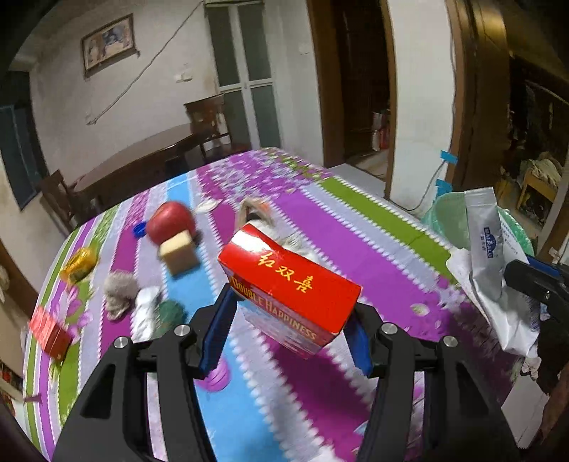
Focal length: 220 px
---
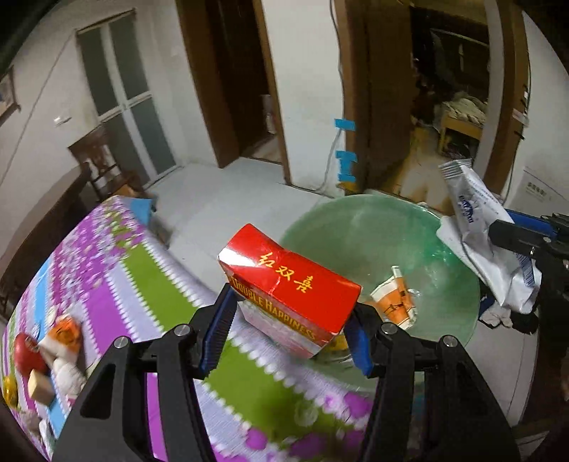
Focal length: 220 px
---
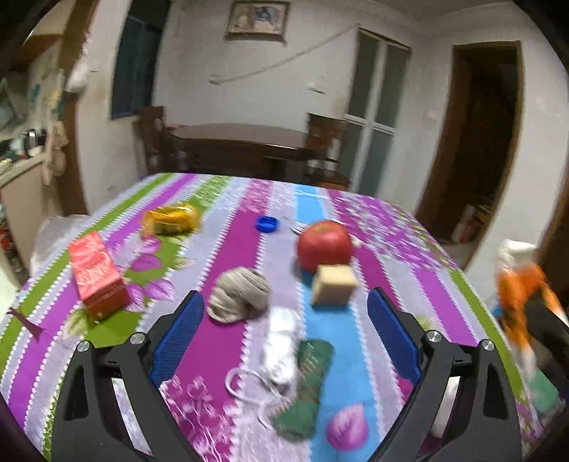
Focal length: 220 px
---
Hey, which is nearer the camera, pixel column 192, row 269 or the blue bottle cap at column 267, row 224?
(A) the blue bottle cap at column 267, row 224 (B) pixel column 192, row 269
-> B
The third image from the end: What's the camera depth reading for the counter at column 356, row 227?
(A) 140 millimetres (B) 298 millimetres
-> B
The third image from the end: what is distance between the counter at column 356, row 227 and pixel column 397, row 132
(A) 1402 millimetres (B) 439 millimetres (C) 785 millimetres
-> A
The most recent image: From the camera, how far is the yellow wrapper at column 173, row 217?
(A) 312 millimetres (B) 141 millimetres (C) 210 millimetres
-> A
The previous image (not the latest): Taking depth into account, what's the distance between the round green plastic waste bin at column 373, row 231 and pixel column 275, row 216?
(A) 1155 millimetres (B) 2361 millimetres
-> A
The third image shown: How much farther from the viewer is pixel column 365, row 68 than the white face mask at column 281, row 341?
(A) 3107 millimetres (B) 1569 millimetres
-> B
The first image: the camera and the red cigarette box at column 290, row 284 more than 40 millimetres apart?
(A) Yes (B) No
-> A
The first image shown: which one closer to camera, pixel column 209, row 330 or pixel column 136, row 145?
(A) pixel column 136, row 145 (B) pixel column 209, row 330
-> B
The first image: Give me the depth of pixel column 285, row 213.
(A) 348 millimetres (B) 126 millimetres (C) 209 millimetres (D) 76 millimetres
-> A
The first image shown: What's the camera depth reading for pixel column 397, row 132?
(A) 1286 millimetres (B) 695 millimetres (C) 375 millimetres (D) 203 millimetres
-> A
